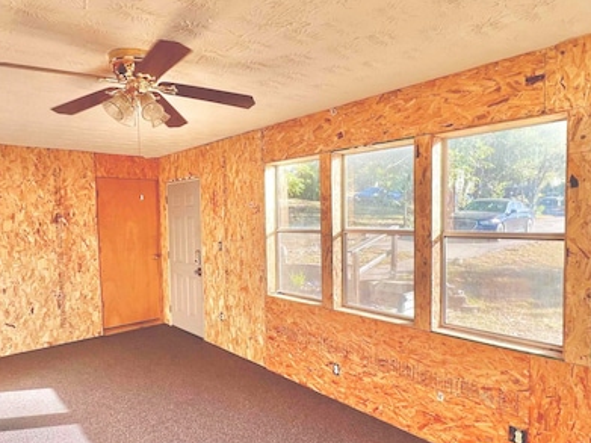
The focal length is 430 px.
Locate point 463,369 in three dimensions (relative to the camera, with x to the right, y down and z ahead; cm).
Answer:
(110, 98, 277)

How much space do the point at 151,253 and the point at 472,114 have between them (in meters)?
4.95

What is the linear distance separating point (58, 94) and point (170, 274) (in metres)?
3.56

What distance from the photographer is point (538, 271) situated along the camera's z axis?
255cm

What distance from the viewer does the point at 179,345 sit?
5.28 metres

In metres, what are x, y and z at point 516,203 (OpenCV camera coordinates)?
(1.35, -0.11, 2.65)

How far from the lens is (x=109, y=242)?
5843 millimetres

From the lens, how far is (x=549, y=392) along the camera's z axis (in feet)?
7.84

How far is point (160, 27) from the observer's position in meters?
2.06

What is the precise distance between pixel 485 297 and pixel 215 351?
3.32 meters

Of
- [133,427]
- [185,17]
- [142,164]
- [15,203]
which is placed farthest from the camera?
[142,164]

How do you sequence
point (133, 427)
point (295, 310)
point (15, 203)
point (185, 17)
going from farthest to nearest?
1. point (15, 203)
2. point (295, 310)
3. point (133, 427)
4. point (185, 17)

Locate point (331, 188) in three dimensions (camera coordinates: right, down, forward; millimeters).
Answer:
(309, -280, 3705)

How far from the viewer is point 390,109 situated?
3.20 meters

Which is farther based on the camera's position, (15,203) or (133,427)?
(15,203)

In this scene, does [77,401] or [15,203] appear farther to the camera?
[15,203]

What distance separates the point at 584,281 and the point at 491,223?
630mm

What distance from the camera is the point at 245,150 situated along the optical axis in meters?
4.63

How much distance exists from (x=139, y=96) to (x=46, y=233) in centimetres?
380

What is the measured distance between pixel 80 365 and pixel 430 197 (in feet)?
13.4

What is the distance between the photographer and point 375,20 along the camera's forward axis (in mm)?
2038

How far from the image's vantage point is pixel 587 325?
7.41ft

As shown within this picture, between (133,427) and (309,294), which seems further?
(309,294)
